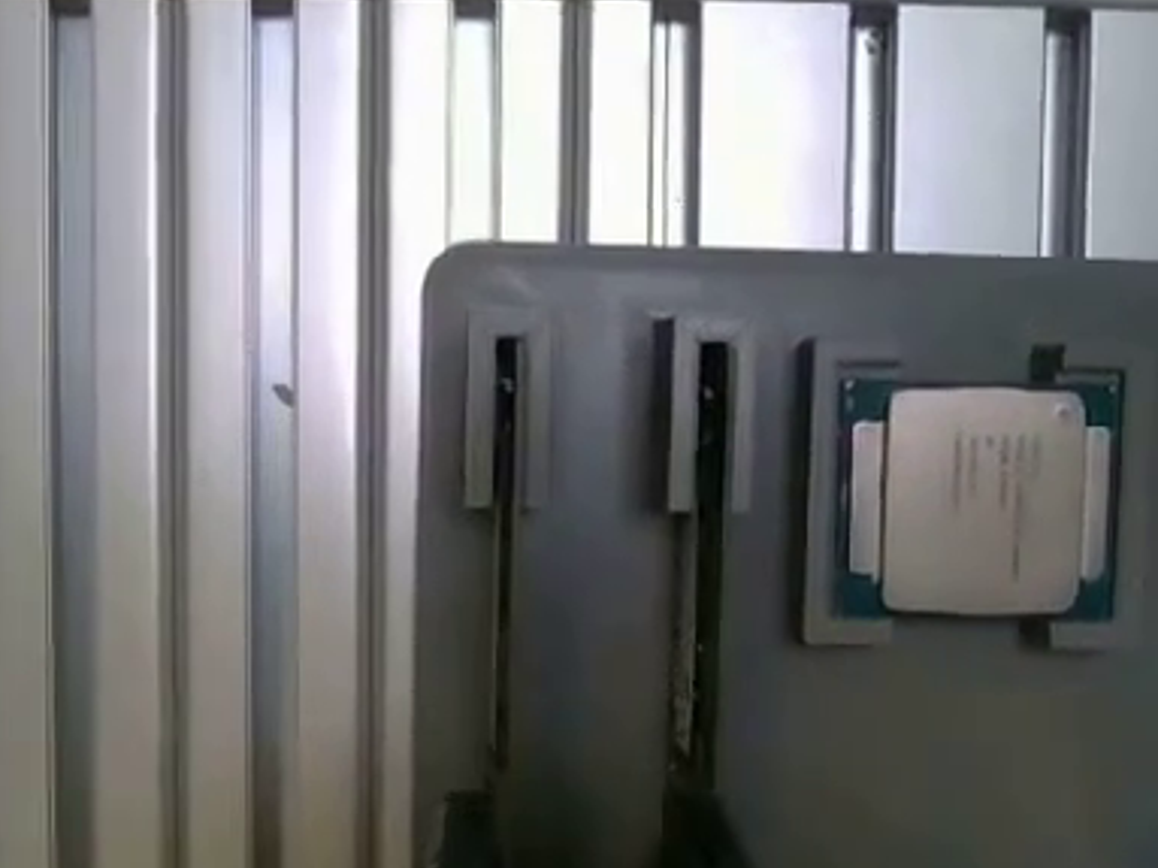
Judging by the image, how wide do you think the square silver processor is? 3.8 centimeters.
